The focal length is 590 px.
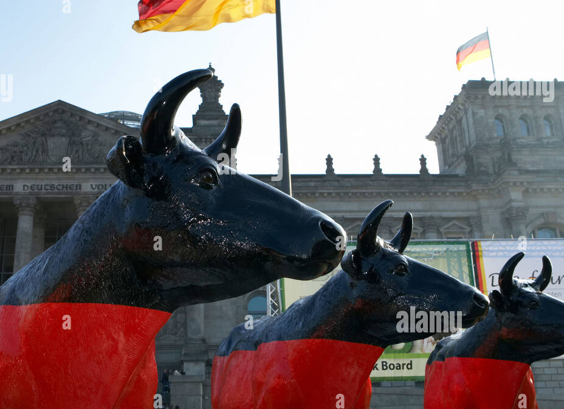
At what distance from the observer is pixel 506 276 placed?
6.44m

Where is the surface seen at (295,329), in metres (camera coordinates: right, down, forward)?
(0.11, 1.04, 4.91)

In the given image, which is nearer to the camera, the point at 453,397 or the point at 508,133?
the point at 453,397

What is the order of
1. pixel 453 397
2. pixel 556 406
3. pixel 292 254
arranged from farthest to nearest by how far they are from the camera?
pixel 556 406 → pixel 453 397 → pixel 292 254

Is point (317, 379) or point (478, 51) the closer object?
point (317, 379)

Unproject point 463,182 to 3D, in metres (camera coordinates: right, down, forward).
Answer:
(14.26, -1.74, 46.96)

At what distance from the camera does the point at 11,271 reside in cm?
4331

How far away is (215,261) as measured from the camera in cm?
231

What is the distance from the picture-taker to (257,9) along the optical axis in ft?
49.2

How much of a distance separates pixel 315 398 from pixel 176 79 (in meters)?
3.04

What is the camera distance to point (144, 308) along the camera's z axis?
2333 mm

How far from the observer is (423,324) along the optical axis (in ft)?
15.1

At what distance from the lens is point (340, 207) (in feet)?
150

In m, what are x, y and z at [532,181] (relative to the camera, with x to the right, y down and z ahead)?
(19.15, -1.78, 45.92)

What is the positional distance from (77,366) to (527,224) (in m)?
47.5

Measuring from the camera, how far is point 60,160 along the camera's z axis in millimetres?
42109

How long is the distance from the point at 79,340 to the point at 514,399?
5271 mm

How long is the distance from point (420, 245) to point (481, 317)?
1800 cm

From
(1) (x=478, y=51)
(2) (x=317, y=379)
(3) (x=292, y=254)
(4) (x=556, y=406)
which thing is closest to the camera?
(3) (x=292, y=254)

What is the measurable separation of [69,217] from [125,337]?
4595 centimetres

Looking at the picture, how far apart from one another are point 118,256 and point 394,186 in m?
45.2

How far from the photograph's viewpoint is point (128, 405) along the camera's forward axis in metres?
2.51
